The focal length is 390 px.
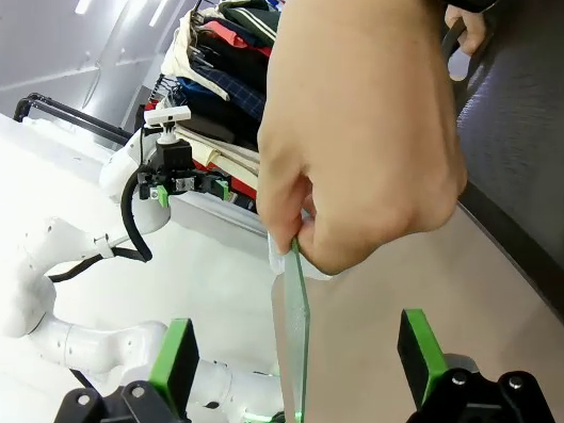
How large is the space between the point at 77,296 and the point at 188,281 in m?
0.69

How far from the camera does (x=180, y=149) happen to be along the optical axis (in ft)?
2.03

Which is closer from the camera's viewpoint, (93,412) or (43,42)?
(93,412)

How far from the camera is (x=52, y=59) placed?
8.122 feet

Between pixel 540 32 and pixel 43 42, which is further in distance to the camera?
pixel 43 42

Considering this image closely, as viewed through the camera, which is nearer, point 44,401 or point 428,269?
point 428,269

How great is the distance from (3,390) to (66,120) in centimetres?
203.7

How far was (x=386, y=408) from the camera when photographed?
0.38m

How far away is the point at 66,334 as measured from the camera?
0.74 metres

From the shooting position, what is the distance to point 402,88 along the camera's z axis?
0.440 feet

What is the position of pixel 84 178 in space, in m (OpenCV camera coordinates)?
(-0.953, -0.160, 1.688)

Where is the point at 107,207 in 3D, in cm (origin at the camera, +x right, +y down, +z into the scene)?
(-84.7, -2.1, 173.5)

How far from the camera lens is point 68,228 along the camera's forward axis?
2.391 feet

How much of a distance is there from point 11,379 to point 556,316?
3215 mm

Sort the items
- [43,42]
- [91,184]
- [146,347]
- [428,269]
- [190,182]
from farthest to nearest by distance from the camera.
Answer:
[43,42], [91,184], [146,347], [190,182], [428,269]

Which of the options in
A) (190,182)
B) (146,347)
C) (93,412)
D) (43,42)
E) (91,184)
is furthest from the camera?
(43,42)

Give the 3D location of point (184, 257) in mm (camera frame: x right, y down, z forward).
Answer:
(-493, 232, 1905)

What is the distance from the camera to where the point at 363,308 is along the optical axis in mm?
526

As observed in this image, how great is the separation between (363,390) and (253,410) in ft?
1.61

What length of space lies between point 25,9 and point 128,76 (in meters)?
3.04

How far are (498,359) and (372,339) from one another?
0.673 ft

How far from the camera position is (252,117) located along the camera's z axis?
5.726 feet

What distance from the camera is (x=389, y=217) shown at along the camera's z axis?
0.479 ft
